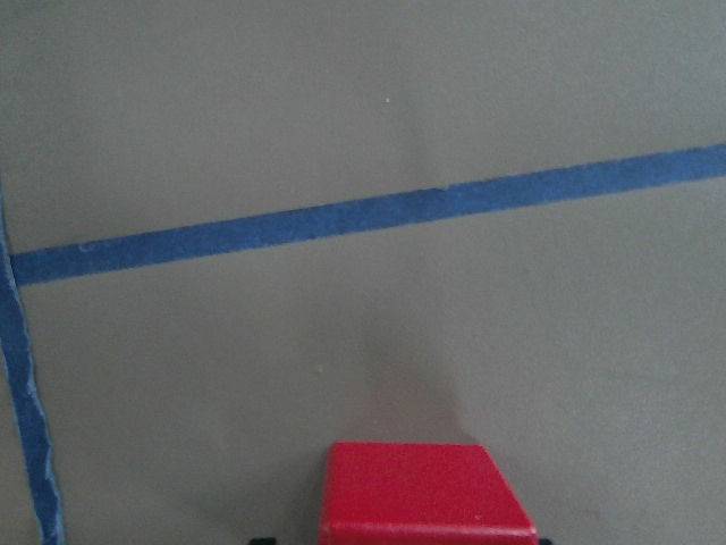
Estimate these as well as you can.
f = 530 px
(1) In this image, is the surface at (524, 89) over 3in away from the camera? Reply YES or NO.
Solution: YES
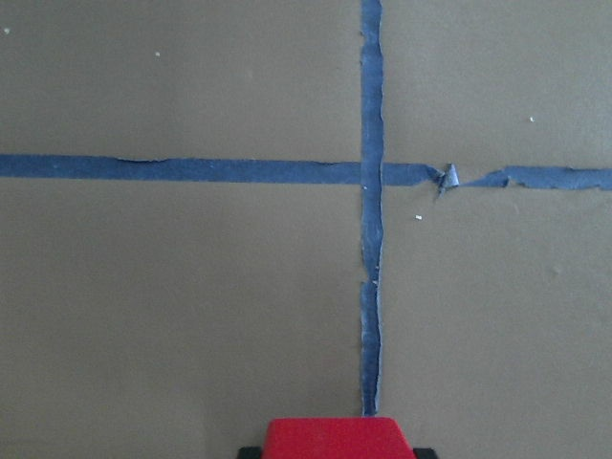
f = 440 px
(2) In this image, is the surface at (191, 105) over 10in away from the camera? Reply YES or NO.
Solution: NO
